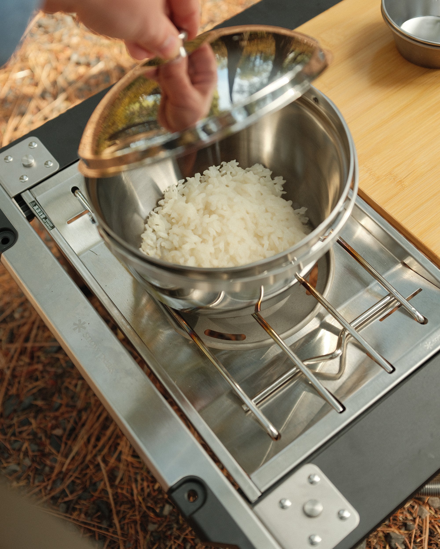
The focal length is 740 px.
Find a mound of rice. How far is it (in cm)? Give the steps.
Location: (224, 219)
Edge pixels: (143, 233), (303, 208)
Size in pixels = √((303 − 143)² + (233 − 208)²) = 162 px
Real size ≈ 14.0 cm
Depth = focal length × real size / size in pixels = 740 × 14.0 / 162 = 64.0 cm
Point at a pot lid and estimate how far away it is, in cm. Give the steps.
Location: (197, 95)
Edge pixels: (78, 150), (316, 43)
Size in pixels = √((316 − 78)² + (150 − 43)²) = 261 px
Real size ≈ 18.7 cm
Depth = focal length × real size / size in pixels = 740 × 18.7 / 261 = 53.0 cm
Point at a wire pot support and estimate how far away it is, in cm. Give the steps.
Location: (312, 360)
Edge pixels: (228, 382), (419, 290)
Size in pixels = √((419 − 228)² + (382 − 290)²) = 212 px
Real size ≈ 17.4 cm
Depth = focal length × real size / size in pixels = 740 × 17.4 / 212 = 60.7 cm
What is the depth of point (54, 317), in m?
0.635
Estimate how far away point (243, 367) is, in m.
0.634
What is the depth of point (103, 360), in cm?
61.7
